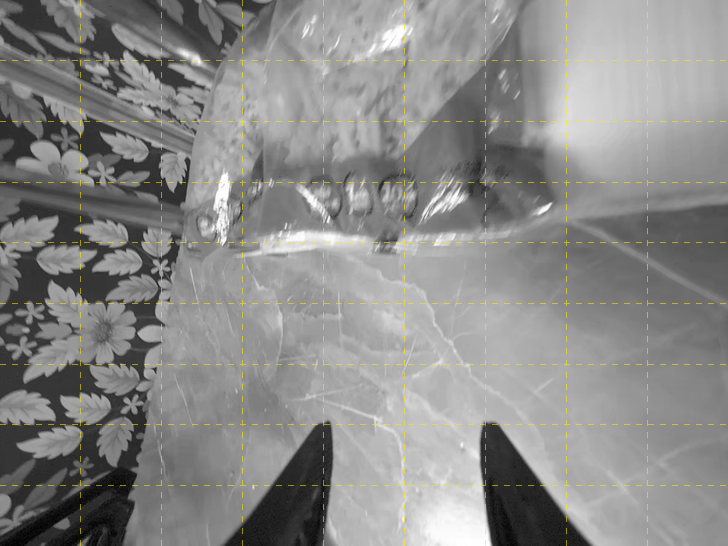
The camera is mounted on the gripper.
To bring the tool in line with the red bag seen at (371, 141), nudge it left.
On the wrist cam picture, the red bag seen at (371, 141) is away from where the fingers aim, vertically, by 7 cm up.
